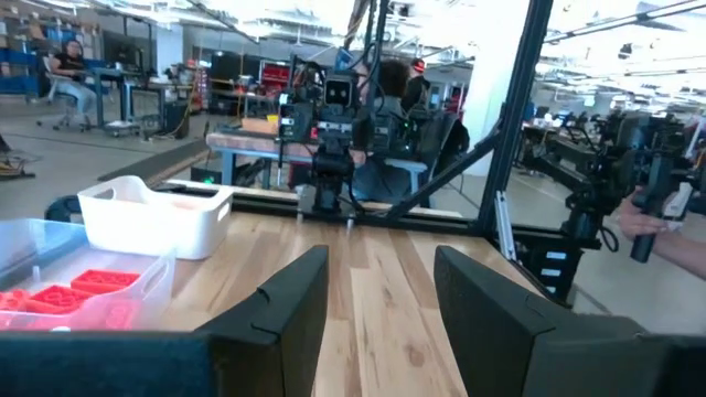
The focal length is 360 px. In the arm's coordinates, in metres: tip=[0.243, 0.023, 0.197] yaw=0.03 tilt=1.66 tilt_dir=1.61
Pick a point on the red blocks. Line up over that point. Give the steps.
Red blocks: at (66, 297)
Where the gripper would land: below the picture
Gap right in the picture ≈ -0.290 m
Gap up in the picture ≈ 0.225 m
Picture right, in the arm's axes = (cos(yaw), sin(yaw)) = (cos(0.03), sin(0.03)) = (1.000, 0.030)
Picture up, in the arm's axes = (-sin(yaw), cos(yaw)) = (-0.030, 1.000)
Move = gap right * picture right + gap up * picture up = -0.290 * (1.000, 0.030) + 0.225 * (-0.030, 1.000) = (-0.297, 0.216) m
Target = tip + move = (0.243, 0.023) + (-0.297, 0.216) = (-0.054, 0.239) m
Length of the move = sqrt((-0.297)^2 + 0.216^2) = 0.367 m
Lined up already (within 0.02 m)? 0.367 >= 0.02, so no
